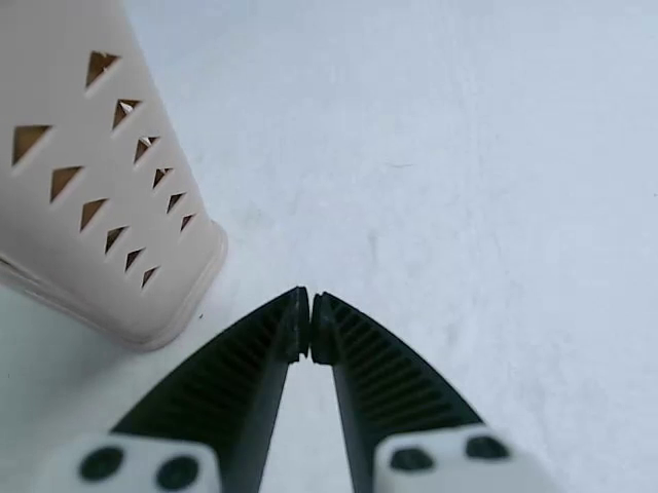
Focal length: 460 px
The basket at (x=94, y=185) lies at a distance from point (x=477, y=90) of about 0.242 metres.
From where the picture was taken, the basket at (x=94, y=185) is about 0.130 metres away.
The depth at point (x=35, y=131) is 0.106 metres.
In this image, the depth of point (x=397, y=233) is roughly 0.245 metres.
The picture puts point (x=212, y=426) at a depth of 0.085 metres.
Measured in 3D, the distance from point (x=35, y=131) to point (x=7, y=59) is 0.018 metres.
